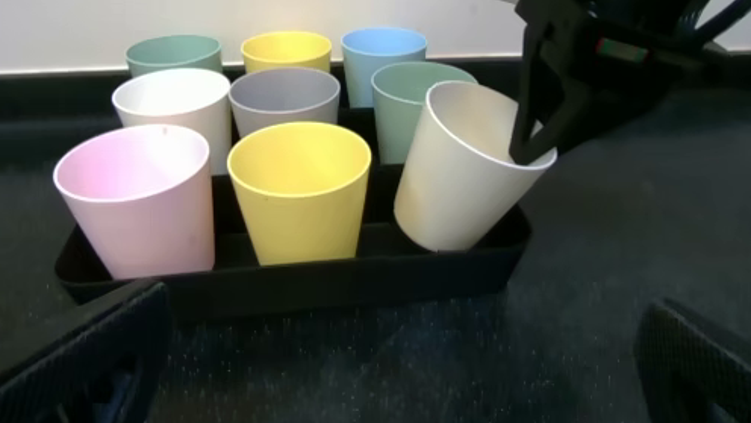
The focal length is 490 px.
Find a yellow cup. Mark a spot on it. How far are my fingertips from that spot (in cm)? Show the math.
Where the fingertips would meet: at (379, 349), depth ≈ 9.6 cm
Yellow cup: at (300, 161), depth ≈ 29.6 cm
Ahead = object depth − fingertip depth = 29.6 − 9.6 = 20.0 cm
Right of the fingertips ≈ -4.7 cm
Down from the fingertips ≈ -4.0 cm
Distance = √(ahead² + right² + down²) = √(20.0² + (-4.7)² + (-4.0)²) = 20.9 cm
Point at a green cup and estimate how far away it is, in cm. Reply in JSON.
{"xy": [405, 81], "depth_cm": 37.6}
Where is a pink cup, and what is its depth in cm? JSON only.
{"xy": [132, 176], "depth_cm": 27.9}
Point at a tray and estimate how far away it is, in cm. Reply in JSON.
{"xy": [397, 273], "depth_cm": 27.6}
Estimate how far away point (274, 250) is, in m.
0.264
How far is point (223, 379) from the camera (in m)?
0.250
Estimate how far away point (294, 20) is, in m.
0.466
